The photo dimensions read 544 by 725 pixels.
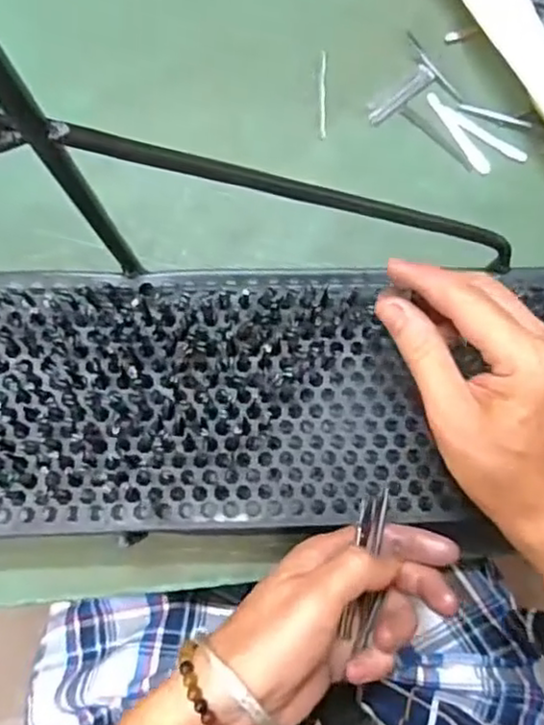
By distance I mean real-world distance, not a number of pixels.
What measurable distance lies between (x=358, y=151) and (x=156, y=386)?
0.736 ft

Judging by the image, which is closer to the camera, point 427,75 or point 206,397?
point 206,397

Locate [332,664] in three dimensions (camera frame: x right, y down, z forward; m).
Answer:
(0.029, 0.145, 0.319)

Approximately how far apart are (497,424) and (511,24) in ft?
1.03

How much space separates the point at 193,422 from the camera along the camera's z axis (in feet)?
1.22

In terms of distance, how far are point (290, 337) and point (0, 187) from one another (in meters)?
0.24

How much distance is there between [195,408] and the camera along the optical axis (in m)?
0.37

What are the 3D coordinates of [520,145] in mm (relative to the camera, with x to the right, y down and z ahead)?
(176, -154, 458)

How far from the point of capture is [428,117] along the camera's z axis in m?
0.47

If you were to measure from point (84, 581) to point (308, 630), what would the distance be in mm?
193

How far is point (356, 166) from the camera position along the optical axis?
464mm

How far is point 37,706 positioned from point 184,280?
335 mm

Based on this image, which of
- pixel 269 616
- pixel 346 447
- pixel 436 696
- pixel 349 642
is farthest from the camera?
pixel 436 696

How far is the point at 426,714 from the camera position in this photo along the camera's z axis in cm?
38.5

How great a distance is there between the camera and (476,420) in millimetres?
284

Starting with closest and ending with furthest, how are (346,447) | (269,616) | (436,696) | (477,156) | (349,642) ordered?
(269,616) → (349,642) → (346,447) → (436,696) → (477,156)

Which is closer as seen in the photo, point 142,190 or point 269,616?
point 269,616

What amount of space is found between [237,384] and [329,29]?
0.29 m

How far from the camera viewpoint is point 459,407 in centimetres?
28.8

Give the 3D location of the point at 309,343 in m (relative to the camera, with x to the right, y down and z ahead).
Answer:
(0.022, -0.011, 0.376)

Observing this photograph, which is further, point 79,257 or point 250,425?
point 79,257

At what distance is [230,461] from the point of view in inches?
14.54

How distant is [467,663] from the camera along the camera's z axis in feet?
1.38
